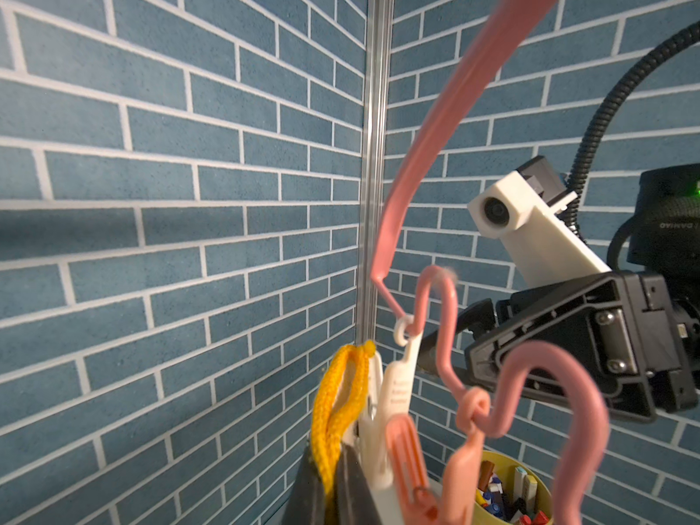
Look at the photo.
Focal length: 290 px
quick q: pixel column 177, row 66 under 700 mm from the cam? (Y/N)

Y

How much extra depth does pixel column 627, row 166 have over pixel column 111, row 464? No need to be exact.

153 mm

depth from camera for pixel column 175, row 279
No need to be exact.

308 mm

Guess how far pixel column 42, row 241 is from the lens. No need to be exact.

212 mm

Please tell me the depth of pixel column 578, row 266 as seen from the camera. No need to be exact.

178 mm

